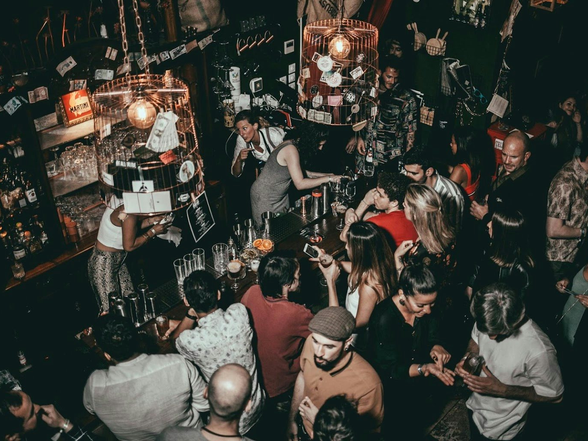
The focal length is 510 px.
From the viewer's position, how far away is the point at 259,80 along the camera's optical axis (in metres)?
6.46

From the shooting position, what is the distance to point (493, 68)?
6.69 meters

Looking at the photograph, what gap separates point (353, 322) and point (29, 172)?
3.13 meters

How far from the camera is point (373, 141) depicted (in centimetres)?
639

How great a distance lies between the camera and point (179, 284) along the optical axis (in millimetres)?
3982

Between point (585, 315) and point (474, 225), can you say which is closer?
point (585, 315)

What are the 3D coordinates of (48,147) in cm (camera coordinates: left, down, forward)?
(217, -64, 456)

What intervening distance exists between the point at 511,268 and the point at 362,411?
185cm

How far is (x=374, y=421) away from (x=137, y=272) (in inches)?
132

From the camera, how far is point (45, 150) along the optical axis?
15.3 ft

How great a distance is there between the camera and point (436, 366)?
127 inches

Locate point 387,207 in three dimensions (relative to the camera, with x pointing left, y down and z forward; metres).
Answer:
(-0.79, -0.11, 4.31)

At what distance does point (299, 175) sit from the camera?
16.1 ft

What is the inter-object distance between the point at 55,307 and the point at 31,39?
2.39 m

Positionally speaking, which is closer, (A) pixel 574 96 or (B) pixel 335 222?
(B) pixel 335 222

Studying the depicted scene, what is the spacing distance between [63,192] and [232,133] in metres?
1.93

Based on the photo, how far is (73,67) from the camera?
4.14 meters

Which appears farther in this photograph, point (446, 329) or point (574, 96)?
point (574, 96)

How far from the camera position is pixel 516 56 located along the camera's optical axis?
6870 mm

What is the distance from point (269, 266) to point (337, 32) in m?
2.00

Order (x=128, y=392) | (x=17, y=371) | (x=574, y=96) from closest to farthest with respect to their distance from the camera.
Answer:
1. (x=128, y=392)
2. (x=17, y=371)
3. (x=574, y=96)

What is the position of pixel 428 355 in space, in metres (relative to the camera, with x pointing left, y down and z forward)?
(-0.92, 0.92, 3.47)

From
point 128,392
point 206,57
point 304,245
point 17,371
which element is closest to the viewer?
point 128,392
